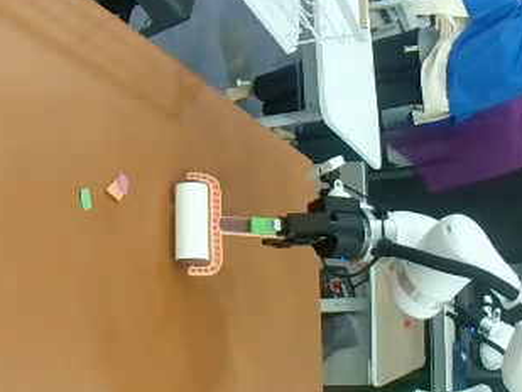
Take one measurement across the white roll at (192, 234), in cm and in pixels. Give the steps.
Physical size ≈ 10.6 cm
Edge pixels: (192, 181), (192, 264)
Apparent size = 264 - 181 = 83 px
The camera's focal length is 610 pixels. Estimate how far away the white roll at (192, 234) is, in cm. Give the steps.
Distance from the camera = focal length × physical size / apparent size = 610 × 10.6 / 83 = 77.9 cm
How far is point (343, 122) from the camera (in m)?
1.66
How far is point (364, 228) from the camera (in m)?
0.86
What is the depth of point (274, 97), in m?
2.48
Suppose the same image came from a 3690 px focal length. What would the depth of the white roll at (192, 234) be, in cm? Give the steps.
Distance from the camera = focal length × physical size / apparent size = 3690 × 10.6 / 83 = 471.3 cm
